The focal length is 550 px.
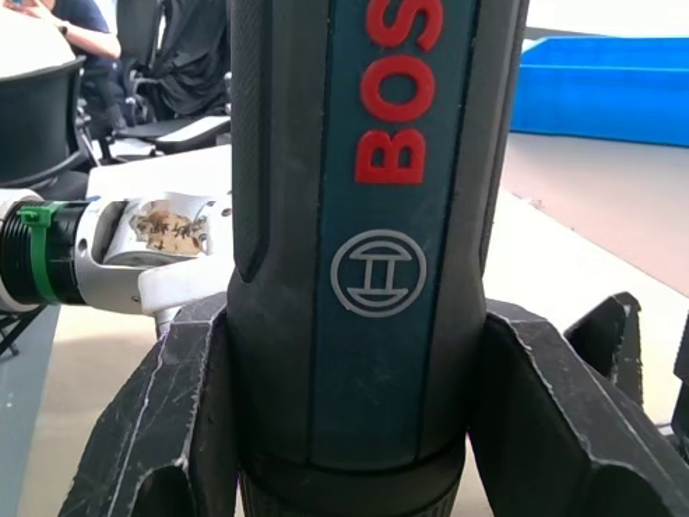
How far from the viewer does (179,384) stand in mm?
62

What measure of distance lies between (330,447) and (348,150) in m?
0.041

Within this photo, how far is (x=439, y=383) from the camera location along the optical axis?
7.4cm

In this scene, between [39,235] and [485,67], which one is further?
[39,235]

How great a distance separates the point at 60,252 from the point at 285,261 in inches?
9.18

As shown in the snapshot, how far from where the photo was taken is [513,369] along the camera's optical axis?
0.233 feet

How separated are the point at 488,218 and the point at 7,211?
0.270 m

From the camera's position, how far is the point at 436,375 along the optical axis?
0.073 metres

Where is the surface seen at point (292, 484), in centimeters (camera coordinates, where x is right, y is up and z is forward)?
(-0.7, -3.2, 7.9)

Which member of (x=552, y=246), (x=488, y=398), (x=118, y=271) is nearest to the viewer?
(x=488, y=398)

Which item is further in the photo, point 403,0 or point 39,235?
point 39,235

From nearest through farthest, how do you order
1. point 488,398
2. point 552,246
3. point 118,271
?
1. point 488,398
2. point 118,271
3. point 552,246

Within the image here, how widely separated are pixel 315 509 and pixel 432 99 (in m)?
0.058

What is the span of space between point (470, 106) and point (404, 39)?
0.010 m

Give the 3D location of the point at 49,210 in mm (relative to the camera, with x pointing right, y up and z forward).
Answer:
(-146, 24, 262)

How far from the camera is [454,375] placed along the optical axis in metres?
0.076

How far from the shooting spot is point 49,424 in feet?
0.950

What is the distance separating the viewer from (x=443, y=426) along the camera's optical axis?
0.259 feet

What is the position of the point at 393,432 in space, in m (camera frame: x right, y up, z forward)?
(0.007, -0.023, 0.075)

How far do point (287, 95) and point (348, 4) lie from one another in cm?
1.1

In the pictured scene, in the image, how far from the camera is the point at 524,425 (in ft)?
0.224

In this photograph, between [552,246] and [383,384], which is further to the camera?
[552,246]

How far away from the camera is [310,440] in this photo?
75 millimetres
